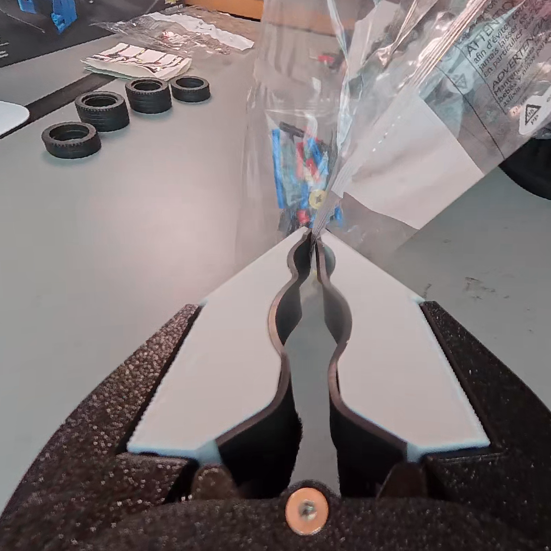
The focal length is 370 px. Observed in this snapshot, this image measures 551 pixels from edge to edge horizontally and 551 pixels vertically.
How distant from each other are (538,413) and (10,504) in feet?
0.538

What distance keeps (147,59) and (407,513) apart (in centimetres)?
57.4

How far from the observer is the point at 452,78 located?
0.365ft

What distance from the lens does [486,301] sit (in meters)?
0.247

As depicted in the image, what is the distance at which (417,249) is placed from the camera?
284mm

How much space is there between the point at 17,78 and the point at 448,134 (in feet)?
1.685

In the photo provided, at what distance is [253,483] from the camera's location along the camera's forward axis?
0.242ft

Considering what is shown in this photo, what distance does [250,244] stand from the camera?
0.855 ft

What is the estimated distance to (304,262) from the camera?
0.401 ft

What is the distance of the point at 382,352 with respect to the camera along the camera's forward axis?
0.080 m

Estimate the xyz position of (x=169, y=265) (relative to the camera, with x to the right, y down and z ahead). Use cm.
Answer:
(-6.9, -0.7, 26.8)

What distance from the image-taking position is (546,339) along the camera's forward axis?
225mm

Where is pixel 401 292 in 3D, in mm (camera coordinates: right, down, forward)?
(35, 4, 97)

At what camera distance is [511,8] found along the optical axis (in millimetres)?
101

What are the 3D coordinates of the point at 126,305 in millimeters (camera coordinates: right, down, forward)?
(-88, 18, 244)
